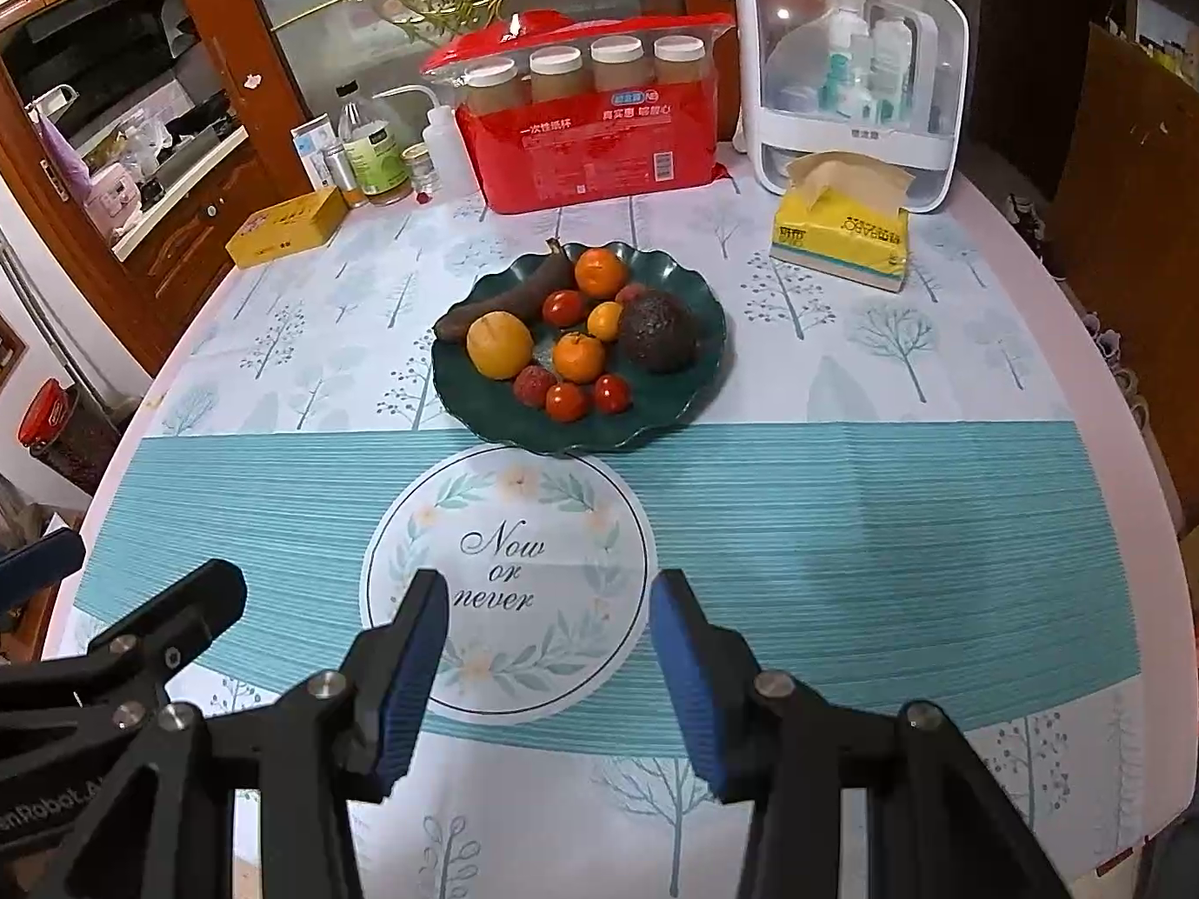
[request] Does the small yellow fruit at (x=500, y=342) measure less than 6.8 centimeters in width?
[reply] Yes.
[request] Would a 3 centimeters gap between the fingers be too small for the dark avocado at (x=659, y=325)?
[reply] Yes.
